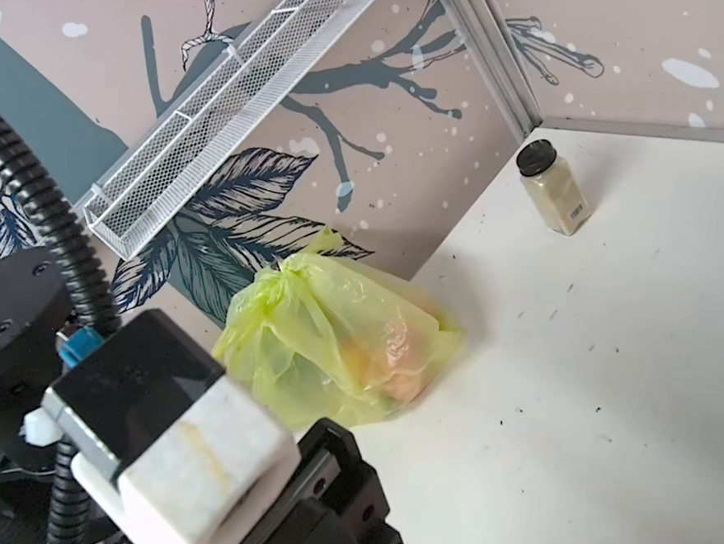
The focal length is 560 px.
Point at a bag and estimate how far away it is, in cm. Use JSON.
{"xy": [336, 345], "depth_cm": 61.9}
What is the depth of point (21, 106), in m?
0.590
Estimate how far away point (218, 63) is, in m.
0.649
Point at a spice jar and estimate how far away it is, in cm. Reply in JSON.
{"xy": [545, 170], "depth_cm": 60.9}
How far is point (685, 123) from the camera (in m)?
0.686
